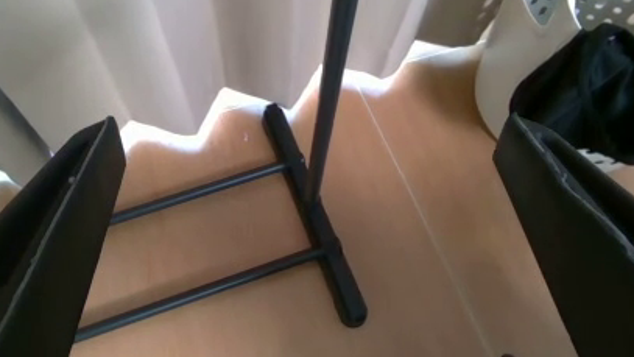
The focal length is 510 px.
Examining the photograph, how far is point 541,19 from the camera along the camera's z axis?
0.78 meters

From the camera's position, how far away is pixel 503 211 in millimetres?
931

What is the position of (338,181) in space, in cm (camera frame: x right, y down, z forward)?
(3.5, 0.5, 93.3)

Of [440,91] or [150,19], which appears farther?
[440,91]

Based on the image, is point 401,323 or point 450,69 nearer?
point 401,323

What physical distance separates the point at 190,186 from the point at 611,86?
65.6 centimetres

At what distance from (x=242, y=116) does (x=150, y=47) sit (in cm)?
30.7

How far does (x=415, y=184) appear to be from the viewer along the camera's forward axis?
0.94 metres

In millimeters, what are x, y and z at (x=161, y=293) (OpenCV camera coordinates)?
(-252, 185, 814)

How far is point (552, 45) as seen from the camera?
0.70m

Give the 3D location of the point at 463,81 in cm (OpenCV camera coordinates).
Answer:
(29.1, -19.6, 105.4)

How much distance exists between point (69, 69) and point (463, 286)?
0.69 m

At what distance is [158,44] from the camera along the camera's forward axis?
2.213 ft

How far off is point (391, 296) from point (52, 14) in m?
0.64

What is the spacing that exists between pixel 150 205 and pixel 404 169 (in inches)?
17.98

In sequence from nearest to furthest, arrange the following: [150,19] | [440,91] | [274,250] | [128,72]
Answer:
1. [150,19]
2. [128,72]
3. [274,250]
4. [440,91]

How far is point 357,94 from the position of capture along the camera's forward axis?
1021mm

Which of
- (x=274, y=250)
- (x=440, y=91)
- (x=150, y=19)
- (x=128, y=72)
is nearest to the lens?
(x=150, y=19)

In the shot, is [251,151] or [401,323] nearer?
[401,323]

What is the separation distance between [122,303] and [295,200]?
33.0 centimetres

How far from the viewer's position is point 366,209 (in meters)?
0.91

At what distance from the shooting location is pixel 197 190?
88.7 centimetres

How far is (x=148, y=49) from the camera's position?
68.6cm
